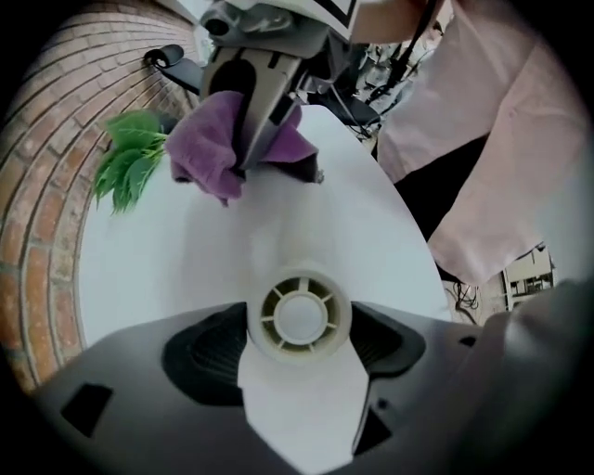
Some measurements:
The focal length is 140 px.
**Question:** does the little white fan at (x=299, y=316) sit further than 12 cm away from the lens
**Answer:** no

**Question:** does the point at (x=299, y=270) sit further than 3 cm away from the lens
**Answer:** yes

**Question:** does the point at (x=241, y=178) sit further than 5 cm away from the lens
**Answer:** yes

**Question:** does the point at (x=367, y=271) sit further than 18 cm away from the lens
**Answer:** no

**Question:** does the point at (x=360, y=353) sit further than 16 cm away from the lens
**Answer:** no

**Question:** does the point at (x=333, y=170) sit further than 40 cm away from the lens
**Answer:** no

